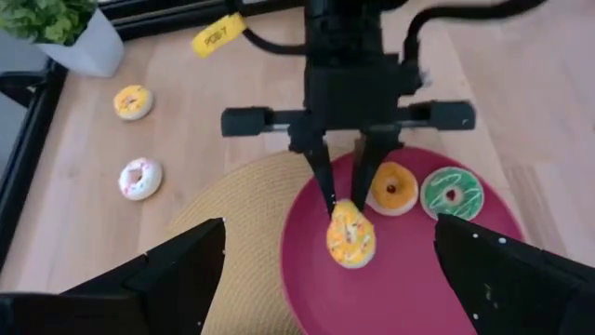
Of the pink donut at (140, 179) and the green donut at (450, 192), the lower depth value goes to the green donut.
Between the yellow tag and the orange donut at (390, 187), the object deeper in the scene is the orange donut.
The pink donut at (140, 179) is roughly 5cm across.
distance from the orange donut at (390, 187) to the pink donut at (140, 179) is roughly 26cm
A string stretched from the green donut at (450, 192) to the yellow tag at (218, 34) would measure 23cm.
